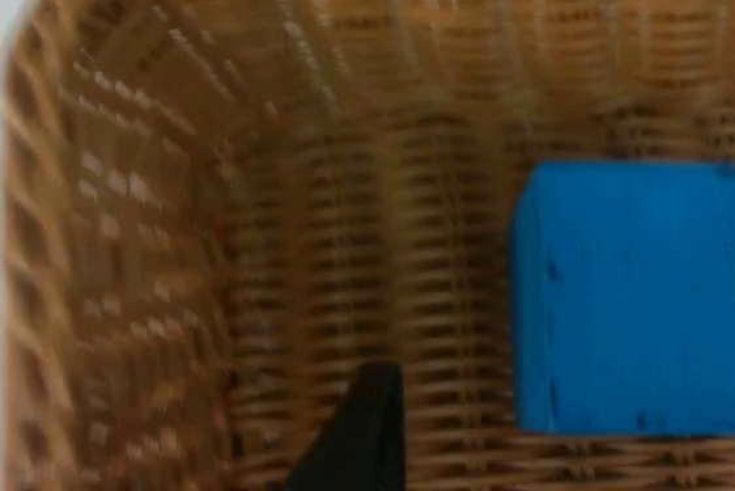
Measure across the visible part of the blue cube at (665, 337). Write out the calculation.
Physical span ≈ 4.9 cm
Opposite edges: (665, 164), (665, 435)
Span in pixels = 435 - 164 = 271 px
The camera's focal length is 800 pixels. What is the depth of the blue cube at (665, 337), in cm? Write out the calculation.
Depth = focal length × physical span / span in pixels = 800 × 4.9 / 271 = 14.5 cm
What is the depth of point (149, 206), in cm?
19.0
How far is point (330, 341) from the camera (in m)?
0.199
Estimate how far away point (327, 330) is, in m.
0.200
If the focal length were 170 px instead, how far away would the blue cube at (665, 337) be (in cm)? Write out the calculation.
Depth = focal length × physical span / span in pixels = 170 × 4.9 / 271 = 3.1 cm
